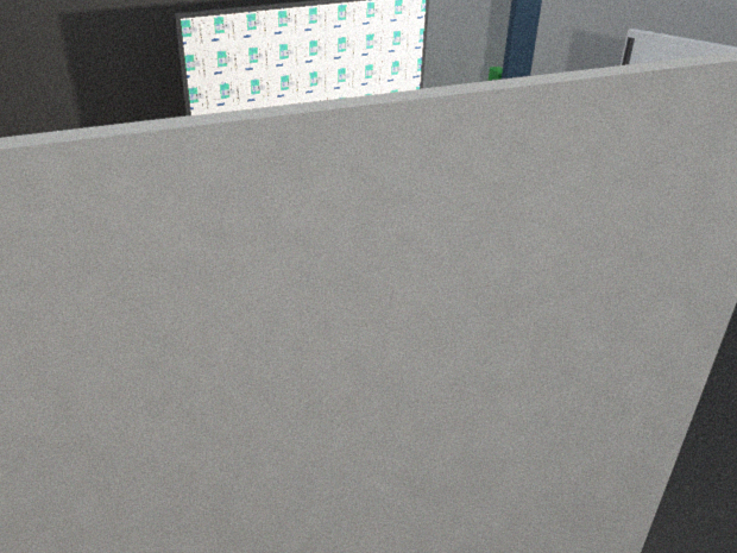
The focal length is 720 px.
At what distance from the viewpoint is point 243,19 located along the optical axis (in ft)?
4.316

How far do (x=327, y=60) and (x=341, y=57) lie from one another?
0.102ft

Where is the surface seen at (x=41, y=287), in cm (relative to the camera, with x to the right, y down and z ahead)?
(-23.6, 0.8, 51.4)

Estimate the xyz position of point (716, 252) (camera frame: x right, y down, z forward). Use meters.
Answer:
(0.368, -0.025, 0.780)

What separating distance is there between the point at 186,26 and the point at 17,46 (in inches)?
13.93

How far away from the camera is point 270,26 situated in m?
1.345

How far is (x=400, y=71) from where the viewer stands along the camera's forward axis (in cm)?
151.8

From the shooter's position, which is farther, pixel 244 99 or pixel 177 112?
pixel 177 112

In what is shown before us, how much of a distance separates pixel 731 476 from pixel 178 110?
1.798 m

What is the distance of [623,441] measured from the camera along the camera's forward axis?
0.913 m

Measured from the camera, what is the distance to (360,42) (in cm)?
144.3

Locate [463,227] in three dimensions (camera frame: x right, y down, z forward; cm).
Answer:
(8.2, -4.2, 63.2)

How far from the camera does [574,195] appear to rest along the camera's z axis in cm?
66.0

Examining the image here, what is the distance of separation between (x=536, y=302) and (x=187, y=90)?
88.0cm

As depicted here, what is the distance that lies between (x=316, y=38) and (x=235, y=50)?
0.534ft

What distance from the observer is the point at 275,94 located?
4.654 feet

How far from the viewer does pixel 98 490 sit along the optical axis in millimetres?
636

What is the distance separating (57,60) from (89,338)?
104.4cm

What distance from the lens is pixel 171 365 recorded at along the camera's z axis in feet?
1.948
